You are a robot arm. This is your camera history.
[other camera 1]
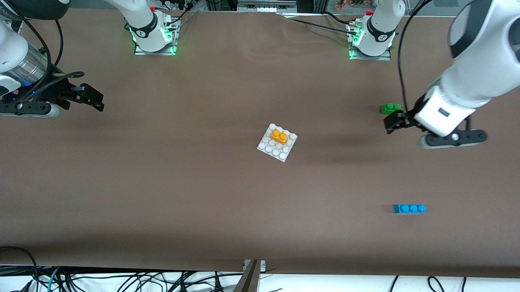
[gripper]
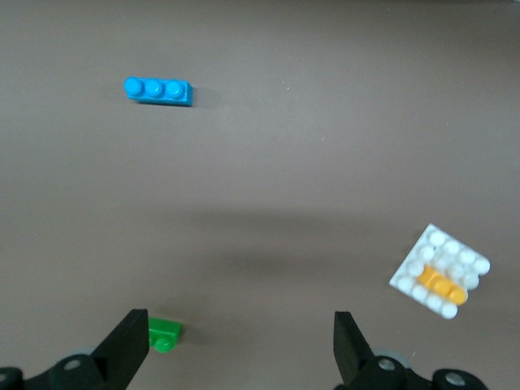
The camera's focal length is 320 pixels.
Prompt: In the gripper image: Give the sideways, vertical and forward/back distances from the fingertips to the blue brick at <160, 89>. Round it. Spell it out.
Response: left by fifteen centimetres, up by twenty centimetres, forward by thirty-three centimetres

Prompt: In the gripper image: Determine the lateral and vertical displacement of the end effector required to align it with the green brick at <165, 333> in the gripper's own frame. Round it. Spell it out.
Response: left by sixteen centimetres, down by twenty-one centimetres

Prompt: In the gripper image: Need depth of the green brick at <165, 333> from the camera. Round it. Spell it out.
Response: fifty-five centimetres

